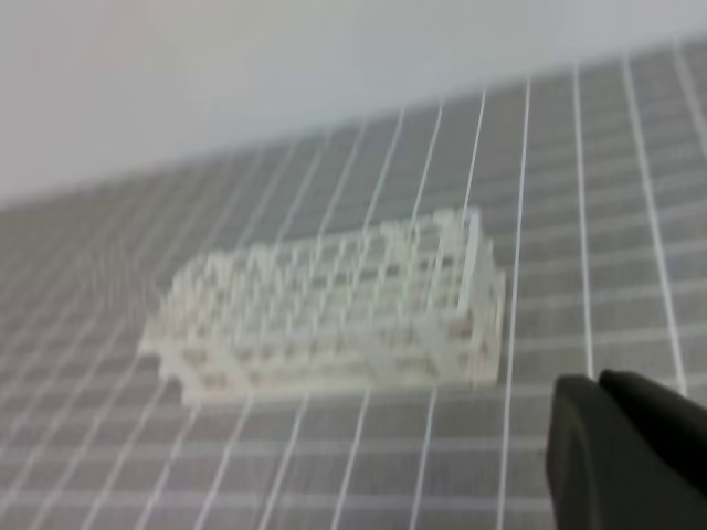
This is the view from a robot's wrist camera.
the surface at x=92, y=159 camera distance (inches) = 37.7
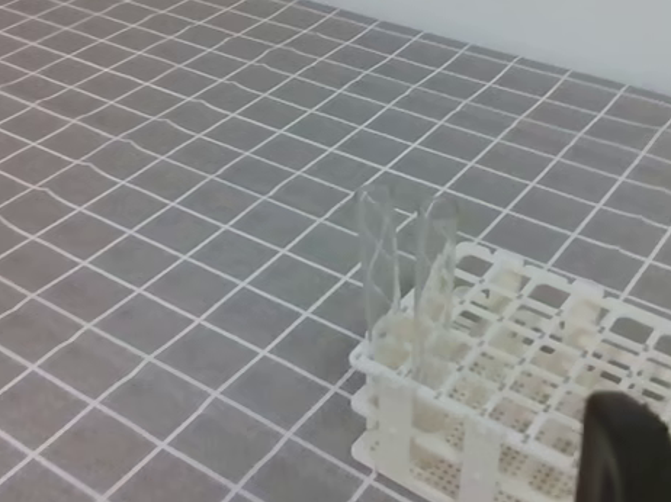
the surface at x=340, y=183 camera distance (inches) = 23.8
